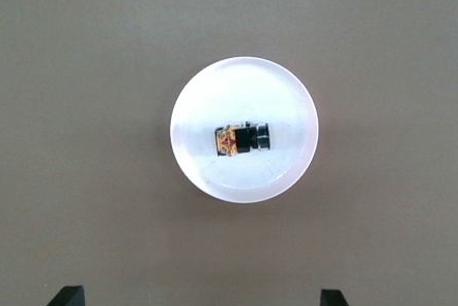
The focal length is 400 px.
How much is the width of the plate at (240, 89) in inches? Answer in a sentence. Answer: The physical width of the plate at (240, 89) comes out to 7.3 inches.
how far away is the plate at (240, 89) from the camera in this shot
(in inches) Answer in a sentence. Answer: From the viewpoint of this photo, the plate at (240, 89) is 19.8 inches away.
